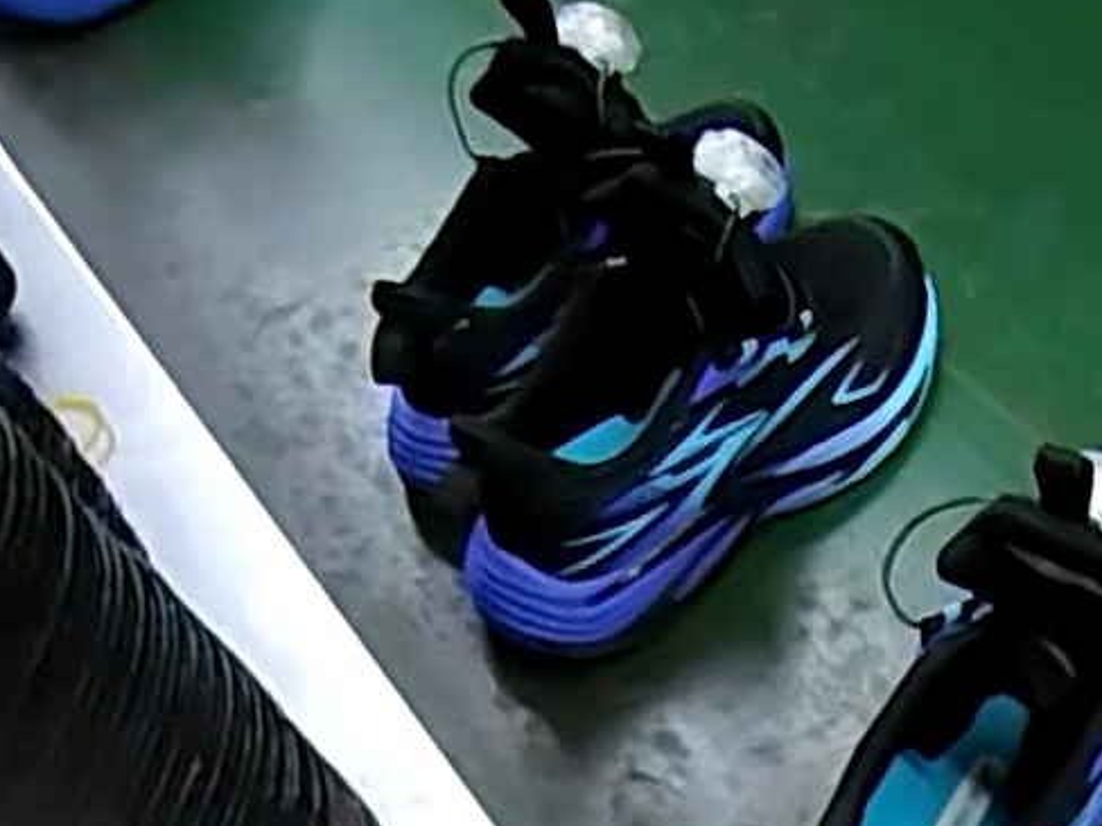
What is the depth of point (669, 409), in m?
0.479
